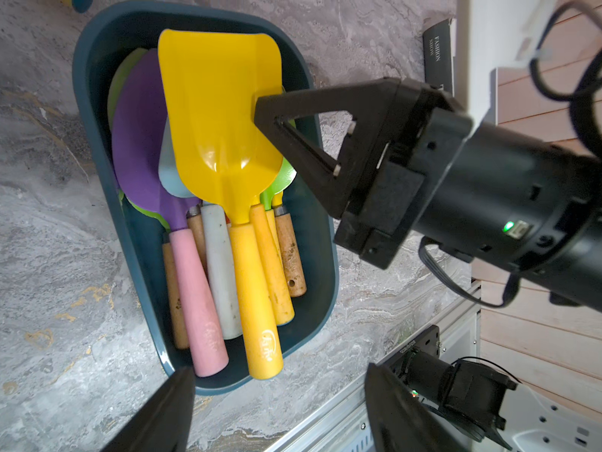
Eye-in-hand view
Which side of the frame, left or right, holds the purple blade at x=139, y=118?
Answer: left
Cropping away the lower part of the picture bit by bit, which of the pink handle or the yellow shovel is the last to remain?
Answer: the yellow shovel
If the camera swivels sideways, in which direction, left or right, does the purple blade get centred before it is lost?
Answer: left
